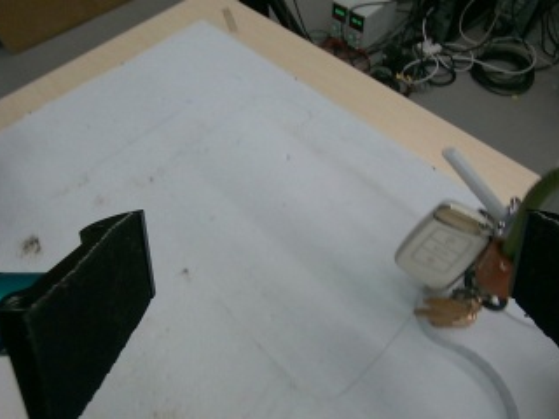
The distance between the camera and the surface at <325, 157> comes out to 39.6cm.
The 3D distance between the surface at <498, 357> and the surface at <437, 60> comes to 135.7cm.
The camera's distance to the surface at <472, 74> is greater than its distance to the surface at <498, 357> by 109.0cm.
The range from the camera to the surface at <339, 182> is 37.8cm.
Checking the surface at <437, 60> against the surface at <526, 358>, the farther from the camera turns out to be the surface at <437, 60>.
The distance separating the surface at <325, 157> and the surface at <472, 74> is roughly 125.0cm.
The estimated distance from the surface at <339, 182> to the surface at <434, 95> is 112.7cm.
